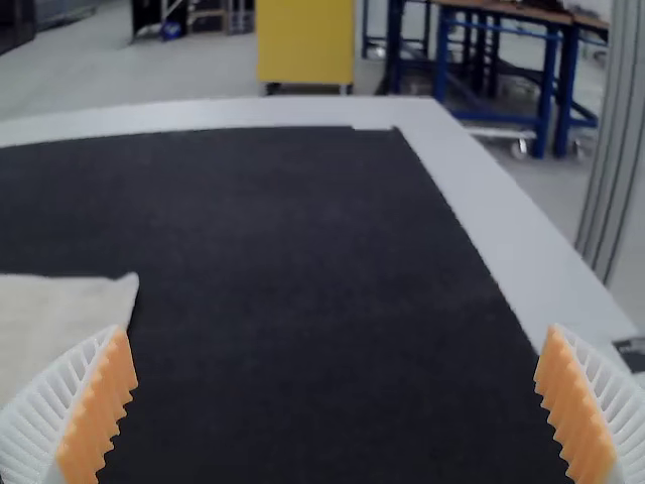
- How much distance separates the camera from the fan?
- This image doesn't seem to have a fan in it.
- camera to the spot at pixel column 432, row 154 distance pls
- Around 82.0 cm
- Order the spot at pixel column 226, row 304 and the spot at pixel column 449, row 221 by distance to the camera: which is closest?
- The spot at pixel column 226, row 304
- Can you see the towel? Yes or no?
- Yes
